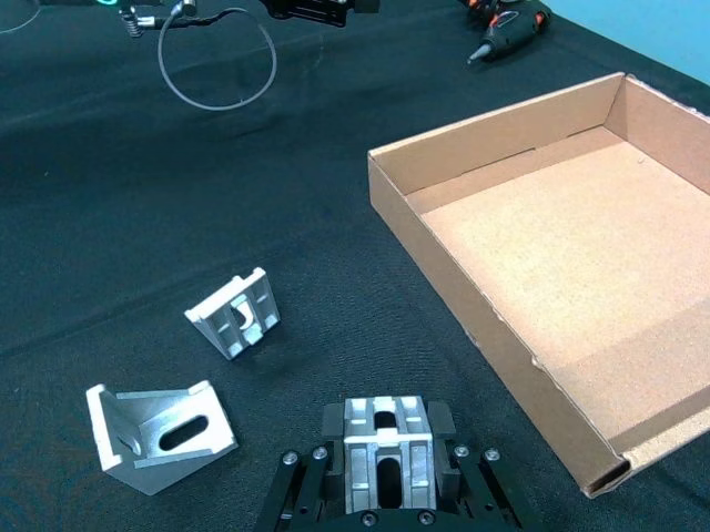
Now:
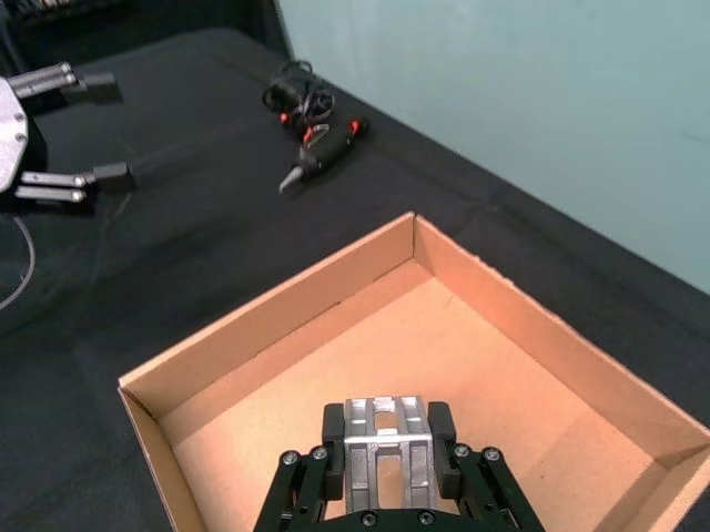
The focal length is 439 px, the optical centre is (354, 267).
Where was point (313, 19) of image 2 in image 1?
out of view
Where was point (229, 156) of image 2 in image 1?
[411, 36]
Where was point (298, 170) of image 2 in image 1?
[487, 46]
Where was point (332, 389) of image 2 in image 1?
[535, 206]
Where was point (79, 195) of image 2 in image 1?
[343, 0]
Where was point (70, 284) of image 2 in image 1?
[282, 110]
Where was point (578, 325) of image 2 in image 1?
out of view
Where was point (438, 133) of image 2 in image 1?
hidden
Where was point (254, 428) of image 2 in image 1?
[467, 222]
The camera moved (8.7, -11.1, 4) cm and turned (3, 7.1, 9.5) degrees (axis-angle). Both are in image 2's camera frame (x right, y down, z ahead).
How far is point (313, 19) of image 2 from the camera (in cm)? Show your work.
In image 1: out of view, so can't triangulate
Estimated depth ≈ 100.2 cm
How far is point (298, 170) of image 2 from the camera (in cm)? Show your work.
In image 1: (487, 46)
Lens distortion: small
With the camera's turn undone = (487, 46) rotated by (-3, -7.1, -9.5) degrees = (393, 65)
Disparity in y = 65 − 170 = -105 px
Pixels from centre = 65 − 267 = -202 px
Depth = (focal length × move down − pixels from centre × move ahead) / disparity = (439 × (-11.1) − (-202) × 4) / (-105) = (-4872.9 − (-808)) / (-105) = -4064.9 / (-105) = 38.7 cm
